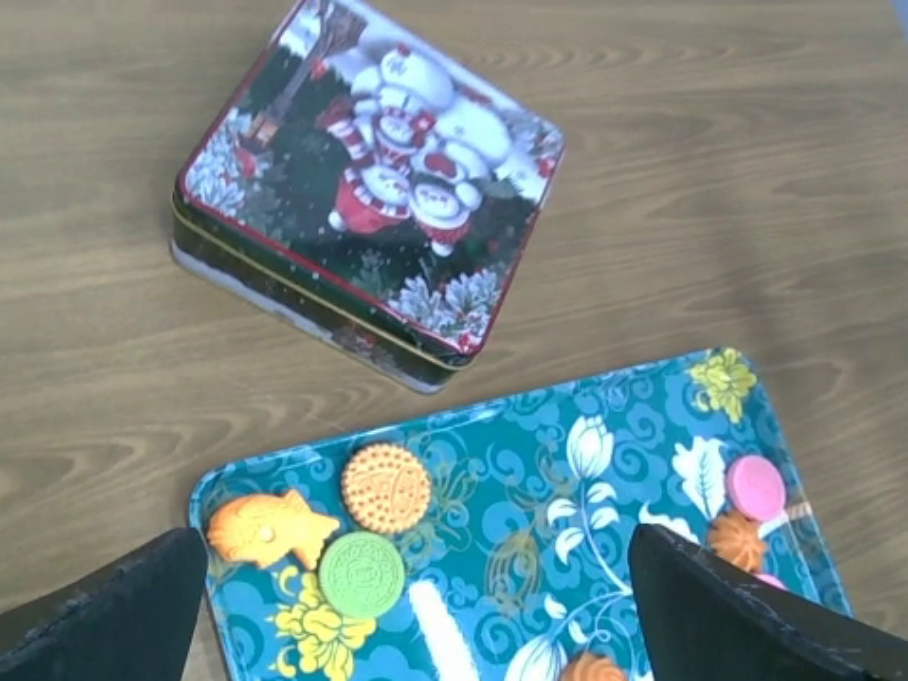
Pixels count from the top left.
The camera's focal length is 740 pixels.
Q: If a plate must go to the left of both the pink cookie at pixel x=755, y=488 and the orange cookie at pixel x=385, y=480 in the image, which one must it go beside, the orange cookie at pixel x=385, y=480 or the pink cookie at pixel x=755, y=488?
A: The orange cookie
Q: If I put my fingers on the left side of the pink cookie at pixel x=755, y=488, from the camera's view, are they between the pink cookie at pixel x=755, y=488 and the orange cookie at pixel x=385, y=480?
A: Yes
